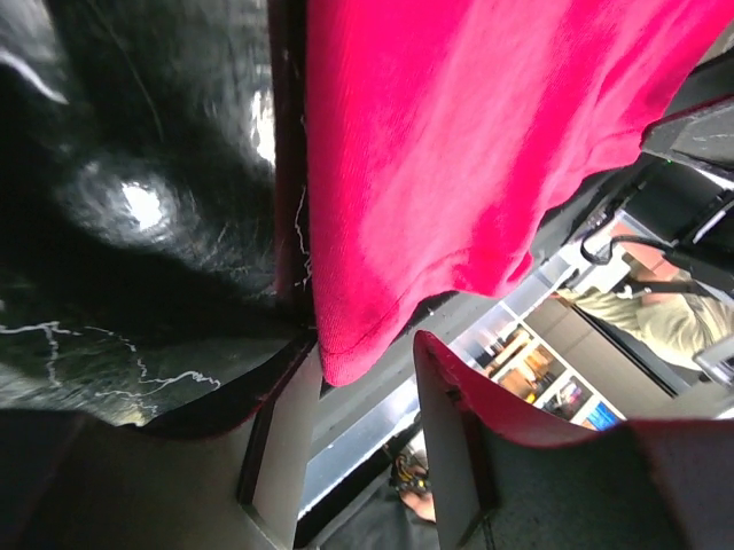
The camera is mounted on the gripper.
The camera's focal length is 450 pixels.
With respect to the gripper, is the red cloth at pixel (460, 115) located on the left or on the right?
Right.
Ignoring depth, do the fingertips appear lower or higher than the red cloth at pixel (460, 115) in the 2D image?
Lower.
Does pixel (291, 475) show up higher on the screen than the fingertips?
No.
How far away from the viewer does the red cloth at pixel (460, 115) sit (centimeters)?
10.3 centimeters.
